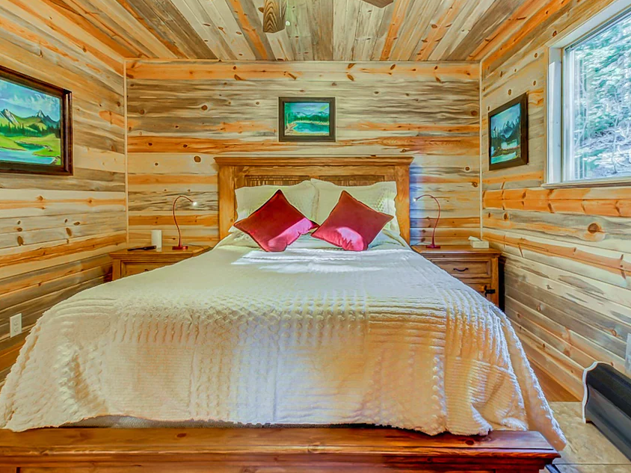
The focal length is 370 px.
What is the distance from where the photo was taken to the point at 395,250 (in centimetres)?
246

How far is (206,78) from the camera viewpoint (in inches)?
137

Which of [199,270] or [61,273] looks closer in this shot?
[199,270]

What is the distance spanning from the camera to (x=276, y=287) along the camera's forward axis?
4.74ft

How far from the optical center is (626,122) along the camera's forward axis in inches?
77.1

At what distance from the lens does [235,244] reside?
2.79 metres

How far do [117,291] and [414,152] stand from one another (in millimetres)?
2913

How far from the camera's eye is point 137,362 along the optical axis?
1229mm

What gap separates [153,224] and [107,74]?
138 cm

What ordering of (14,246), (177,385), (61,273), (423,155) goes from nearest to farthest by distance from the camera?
(177,385), (14,246), (61,273), (423,155)

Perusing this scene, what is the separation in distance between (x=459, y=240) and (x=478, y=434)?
2.63m

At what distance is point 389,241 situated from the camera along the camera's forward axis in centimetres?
275

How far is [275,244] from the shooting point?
2559mm

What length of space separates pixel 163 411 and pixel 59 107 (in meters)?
2.45

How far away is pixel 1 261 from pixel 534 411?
279 centimetres

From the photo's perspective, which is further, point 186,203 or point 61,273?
point 186,203

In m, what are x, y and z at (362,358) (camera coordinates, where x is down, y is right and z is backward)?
(0.39, 0.15, -1.20)

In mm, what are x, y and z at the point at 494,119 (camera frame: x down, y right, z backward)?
(-1024, 1562, -3220)

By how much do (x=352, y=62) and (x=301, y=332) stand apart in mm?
3005

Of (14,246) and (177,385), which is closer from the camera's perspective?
(177,385)

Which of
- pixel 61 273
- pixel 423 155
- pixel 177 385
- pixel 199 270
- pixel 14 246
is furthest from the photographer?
pixel 423 155

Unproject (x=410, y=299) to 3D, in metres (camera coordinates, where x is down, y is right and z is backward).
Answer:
(0.21, 0.32, -1.26)

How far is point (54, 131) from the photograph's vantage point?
2588 mm
